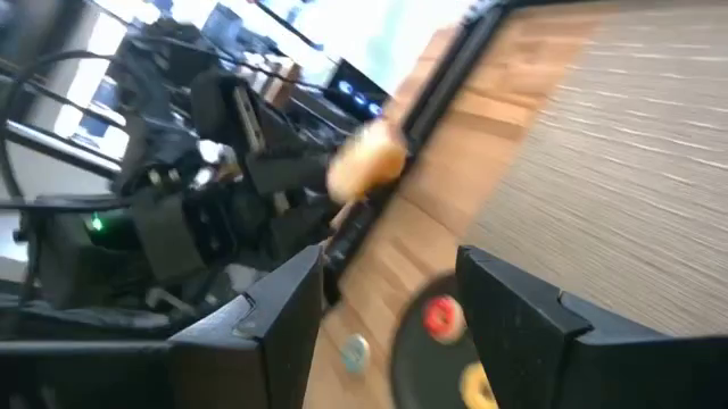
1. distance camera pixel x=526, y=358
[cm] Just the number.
7.2
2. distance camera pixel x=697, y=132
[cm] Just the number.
32.4
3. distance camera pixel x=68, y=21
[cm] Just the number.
343.3
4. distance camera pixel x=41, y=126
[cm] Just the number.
314.2
